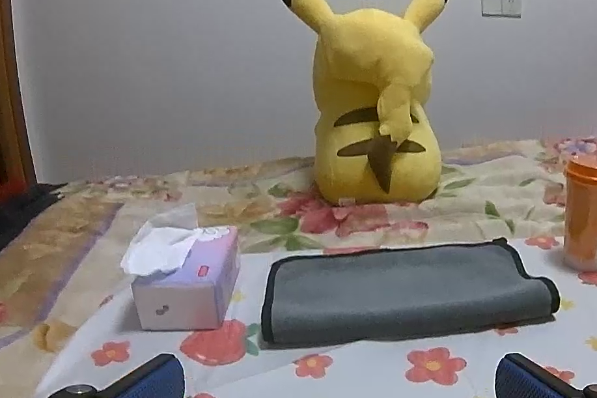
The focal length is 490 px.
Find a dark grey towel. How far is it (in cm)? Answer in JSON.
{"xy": [398, 294], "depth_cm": 51.4}
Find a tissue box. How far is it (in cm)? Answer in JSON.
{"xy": [192, 296], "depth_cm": 47.0}
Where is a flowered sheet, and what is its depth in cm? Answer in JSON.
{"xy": [0, 335], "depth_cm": 46.8}
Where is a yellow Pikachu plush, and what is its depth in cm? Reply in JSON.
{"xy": [372, 61], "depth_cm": 76.5}
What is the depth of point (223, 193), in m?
0.992
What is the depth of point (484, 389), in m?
0.383
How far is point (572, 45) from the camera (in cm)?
175.5
